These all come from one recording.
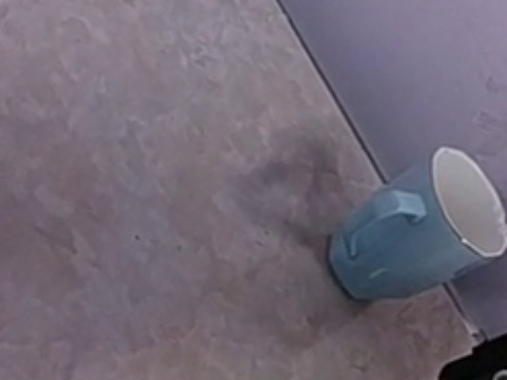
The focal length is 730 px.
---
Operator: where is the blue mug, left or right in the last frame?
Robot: Right.
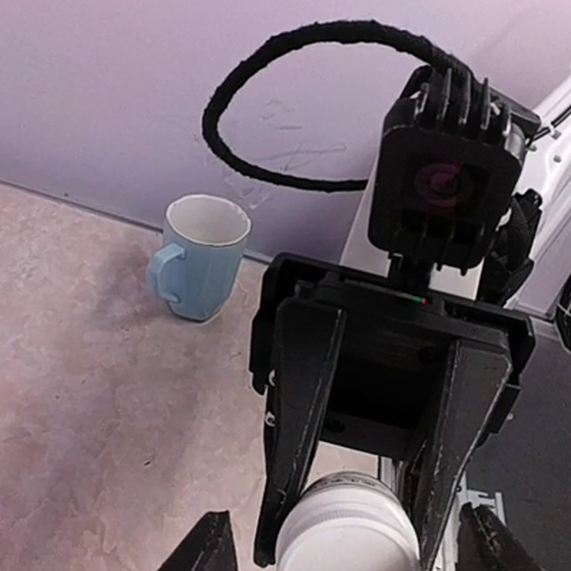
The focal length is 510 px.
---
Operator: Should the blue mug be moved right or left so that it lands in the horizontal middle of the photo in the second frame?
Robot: Right.
